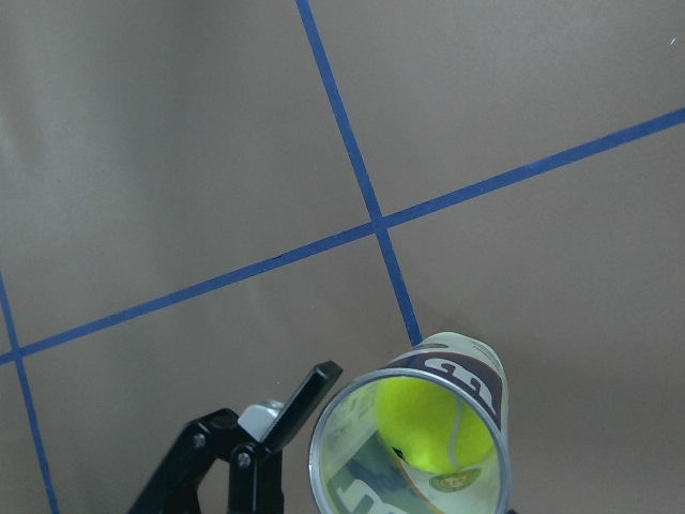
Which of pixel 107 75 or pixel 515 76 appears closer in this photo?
pixel 515 76

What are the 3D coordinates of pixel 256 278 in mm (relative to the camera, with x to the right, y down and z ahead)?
(-76, 21, 433)

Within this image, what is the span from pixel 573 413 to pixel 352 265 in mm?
200

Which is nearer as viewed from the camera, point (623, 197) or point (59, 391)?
point (623, 197)

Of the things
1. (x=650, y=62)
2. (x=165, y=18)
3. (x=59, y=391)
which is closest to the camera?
(x=650, y=62)

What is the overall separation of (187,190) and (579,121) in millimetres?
331

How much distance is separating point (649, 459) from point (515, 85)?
288mm

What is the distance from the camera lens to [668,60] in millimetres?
347

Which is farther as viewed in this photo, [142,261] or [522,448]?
[142,261]

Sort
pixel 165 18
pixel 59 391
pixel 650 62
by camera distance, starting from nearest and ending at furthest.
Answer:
1. pixel 650 62
2. pixel 165 18
3. pixel 59 391

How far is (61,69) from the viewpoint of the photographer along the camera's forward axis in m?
0.493

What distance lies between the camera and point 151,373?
462 millimetres

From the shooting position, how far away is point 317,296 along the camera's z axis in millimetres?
418

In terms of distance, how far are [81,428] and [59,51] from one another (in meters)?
0.376

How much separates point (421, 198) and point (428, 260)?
0.164 feet

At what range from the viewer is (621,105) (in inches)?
13.96

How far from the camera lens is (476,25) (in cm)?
38.3

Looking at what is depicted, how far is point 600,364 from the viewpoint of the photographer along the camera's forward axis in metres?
0.357

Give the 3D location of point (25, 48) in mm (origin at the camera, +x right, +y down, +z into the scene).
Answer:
(-328, -213, 506)

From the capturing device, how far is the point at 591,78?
36.0cm

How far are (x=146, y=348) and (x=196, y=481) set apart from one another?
30.2 centimetres

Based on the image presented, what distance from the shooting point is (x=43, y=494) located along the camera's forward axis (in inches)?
19.56

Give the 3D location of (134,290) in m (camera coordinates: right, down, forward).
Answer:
(-0.197, 0.034, 0.468)
